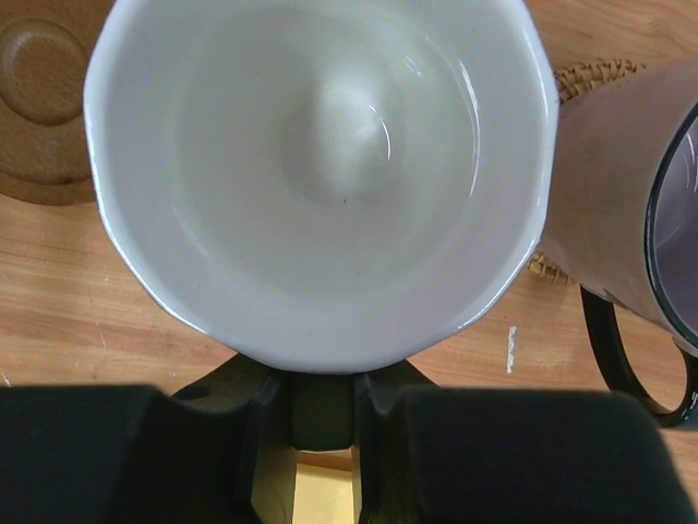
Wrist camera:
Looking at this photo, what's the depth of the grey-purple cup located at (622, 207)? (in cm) 11.2 cm
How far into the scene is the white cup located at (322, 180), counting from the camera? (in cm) 11.3 cm
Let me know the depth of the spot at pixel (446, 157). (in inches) 3.7 in
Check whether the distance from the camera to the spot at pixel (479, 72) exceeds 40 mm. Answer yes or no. yes
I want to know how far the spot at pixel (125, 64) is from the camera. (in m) 0.071 m
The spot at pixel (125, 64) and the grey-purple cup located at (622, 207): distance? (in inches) 4.7 in
